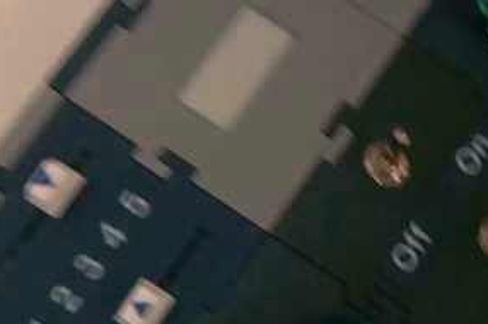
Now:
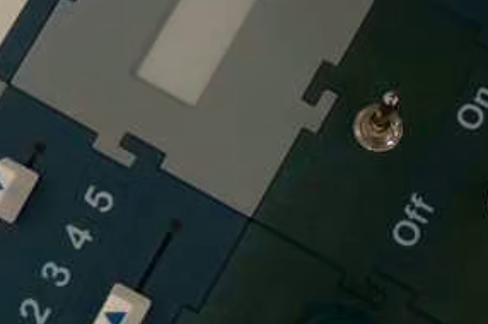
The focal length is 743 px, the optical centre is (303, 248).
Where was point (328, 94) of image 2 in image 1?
[344, 130]
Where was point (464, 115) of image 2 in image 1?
[463, 159]
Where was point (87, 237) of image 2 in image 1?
[120, 236]
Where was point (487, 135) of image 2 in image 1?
[482, 179]
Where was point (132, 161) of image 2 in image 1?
[166, 172]
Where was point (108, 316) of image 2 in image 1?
[134, 305]
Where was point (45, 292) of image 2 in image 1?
[76, 281]
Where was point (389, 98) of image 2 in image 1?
[402, 138]
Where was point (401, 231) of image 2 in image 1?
[400, 254]
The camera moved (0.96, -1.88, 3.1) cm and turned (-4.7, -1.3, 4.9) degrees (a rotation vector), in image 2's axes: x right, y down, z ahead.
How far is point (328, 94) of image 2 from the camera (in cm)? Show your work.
Same point in image 1: (344, 130)
Lens distortion: small
With the camera's turn undone = (344, 130) rotated by (4.7, 1.3, -4.9) degrees = (349, 63)
Disparity in y = 63 - 94 = -31 px
Pixels from centre = 63 - 248 = -185 px
Depth = (focal length · move down - pixels from centre · move ahead) / disparity = (743 · (-1.88) - (-185) · 3.1) / (-31) = (-1396.84 - (-573.5)) / (-31) = -823.34 / (-31) = 26.6 cm
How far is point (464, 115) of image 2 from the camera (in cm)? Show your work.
Same point in image 1: (463, 159)
Lens distortion: small
With the camera's turn undone = (463, 159) rotated by (4.7, 1.3, -4.9) degrees = (472, 81)
Disparity in y = 81 - 115 = -34 px
Pixels from centre = 81 - 248 = -167 px
Depth = (focal length · move down - pixels from centre · move ahead) / disparity = (743 · (-1.88) - (-167) · 3.1) / (-34) = (-1396.84 - (-517.7)) / (-34) = -879.14 / (-34) = 25.9 cm
